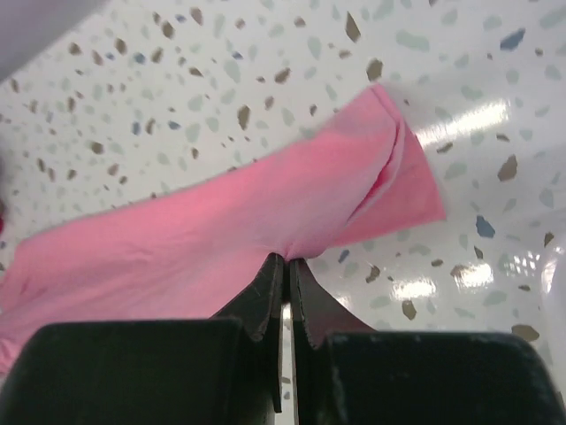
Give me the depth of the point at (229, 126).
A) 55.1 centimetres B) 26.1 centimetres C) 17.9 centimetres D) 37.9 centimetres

D)

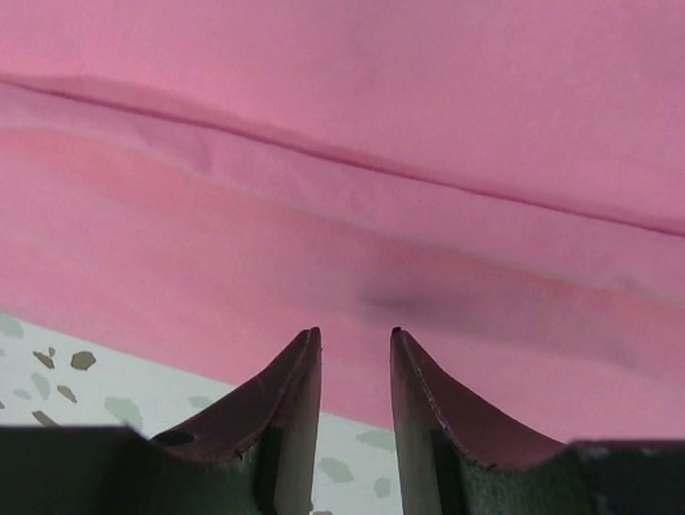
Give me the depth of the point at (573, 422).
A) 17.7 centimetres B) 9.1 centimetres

A)

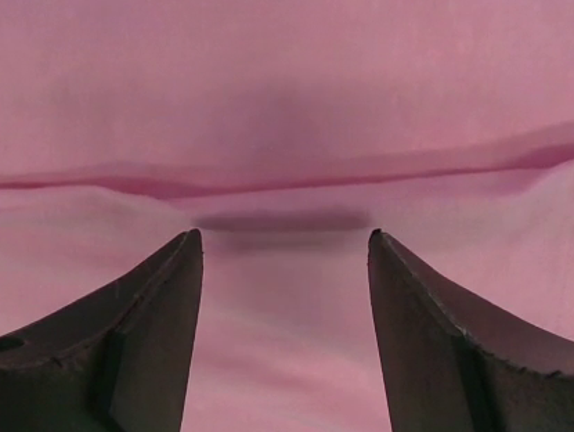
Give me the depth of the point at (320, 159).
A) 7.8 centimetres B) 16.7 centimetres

B)

